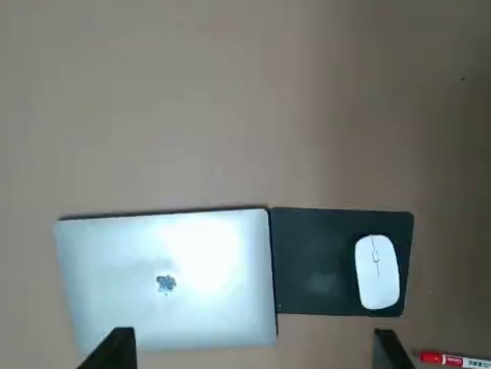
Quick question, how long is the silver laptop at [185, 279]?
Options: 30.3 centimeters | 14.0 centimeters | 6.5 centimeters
30.3 centimeters

